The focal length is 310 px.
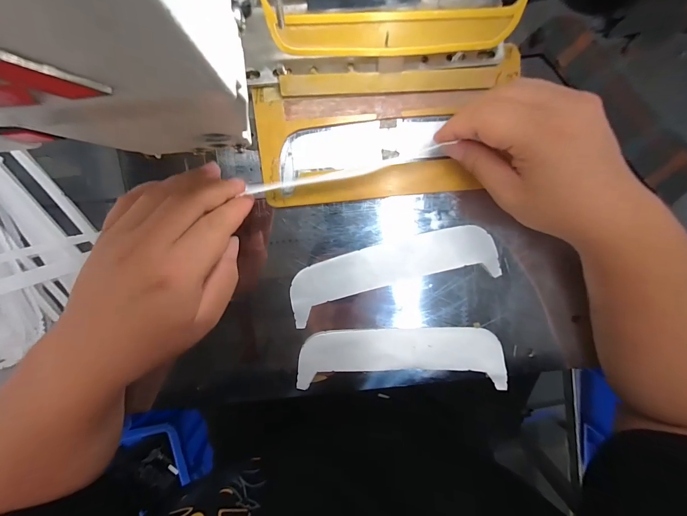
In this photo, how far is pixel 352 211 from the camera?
281mm

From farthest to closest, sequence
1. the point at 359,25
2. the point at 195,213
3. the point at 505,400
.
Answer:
the point at 505,400 → the point at 359,25 → the point at 195,213

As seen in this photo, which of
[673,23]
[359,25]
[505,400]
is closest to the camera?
[359,25]

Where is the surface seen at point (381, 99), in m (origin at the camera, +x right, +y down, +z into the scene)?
(0.032, -0.135, 0.263)

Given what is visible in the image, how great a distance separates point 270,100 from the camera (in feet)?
0.85

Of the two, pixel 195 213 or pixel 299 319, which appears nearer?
pixel 195 213

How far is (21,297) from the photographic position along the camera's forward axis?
0.913ft

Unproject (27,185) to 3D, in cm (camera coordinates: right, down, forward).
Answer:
(-27.4, -6.3, 26.9)

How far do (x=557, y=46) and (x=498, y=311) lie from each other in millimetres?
235

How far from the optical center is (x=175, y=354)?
21.3 cm

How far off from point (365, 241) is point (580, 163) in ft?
0.54

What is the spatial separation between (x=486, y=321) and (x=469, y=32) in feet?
0.80

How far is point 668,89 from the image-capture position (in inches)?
10.79

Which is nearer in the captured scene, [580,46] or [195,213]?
[195,213]

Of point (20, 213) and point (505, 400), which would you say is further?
point (505, 400)

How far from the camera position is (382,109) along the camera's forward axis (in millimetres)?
265

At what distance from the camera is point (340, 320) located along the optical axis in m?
0.50

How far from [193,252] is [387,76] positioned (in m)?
0.20

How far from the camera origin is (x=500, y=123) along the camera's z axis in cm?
19.6

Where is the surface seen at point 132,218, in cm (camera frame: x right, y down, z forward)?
(-13.2, -2.5, 19.3)

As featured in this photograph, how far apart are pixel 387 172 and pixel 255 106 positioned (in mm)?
124

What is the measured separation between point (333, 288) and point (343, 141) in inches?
5.27

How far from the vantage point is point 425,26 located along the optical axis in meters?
0.23
